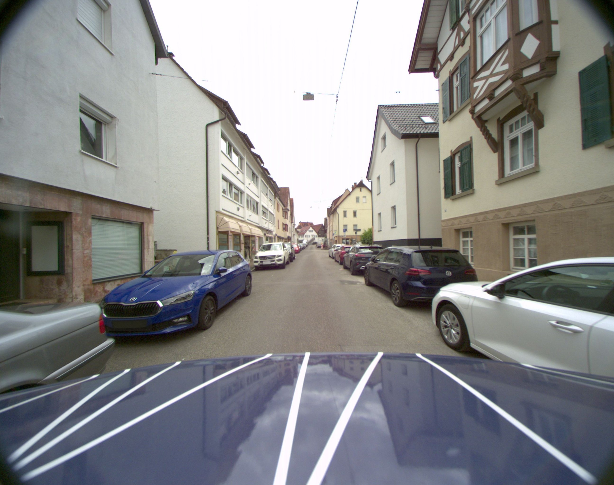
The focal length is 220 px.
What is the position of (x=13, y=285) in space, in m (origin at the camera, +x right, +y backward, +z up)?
(-6.69, -4.89, -0.91)

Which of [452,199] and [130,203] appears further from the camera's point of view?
[452,199]

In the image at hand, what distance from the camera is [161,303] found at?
3.46 meters

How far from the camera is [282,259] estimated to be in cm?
1325

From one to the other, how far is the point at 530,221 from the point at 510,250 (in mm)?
1143

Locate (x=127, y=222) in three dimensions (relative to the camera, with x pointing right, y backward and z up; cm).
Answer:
(-565, -673, 71)

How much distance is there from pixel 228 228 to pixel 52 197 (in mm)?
8042

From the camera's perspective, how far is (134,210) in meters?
6.98

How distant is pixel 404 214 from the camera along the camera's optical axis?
1284cm

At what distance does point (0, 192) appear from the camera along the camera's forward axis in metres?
3.98

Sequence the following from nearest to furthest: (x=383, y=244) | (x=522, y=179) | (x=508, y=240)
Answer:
(x=522, y=179) → (x=508, y=240) → (x=383, y=244)

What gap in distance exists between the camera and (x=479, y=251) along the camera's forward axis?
23.9 ft

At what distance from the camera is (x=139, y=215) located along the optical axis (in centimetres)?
722

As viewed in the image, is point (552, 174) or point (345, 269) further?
point (345, 269)

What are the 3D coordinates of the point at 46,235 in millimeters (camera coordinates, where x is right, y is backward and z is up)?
(-6268, -5153, 232)

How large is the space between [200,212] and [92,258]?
715cm

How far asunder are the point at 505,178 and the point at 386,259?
4.29 m

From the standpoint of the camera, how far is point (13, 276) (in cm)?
487

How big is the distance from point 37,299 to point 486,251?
40.2 feet

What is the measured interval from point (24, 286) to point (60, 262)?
93 cm

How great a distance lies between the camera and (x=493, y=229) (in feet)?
22.1

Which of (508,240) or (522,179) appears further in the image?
(508,240)

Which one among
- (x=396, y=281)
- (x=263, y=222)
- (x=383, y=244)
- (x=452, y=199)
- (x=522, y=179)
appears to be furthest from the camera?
(x=263, y=222)
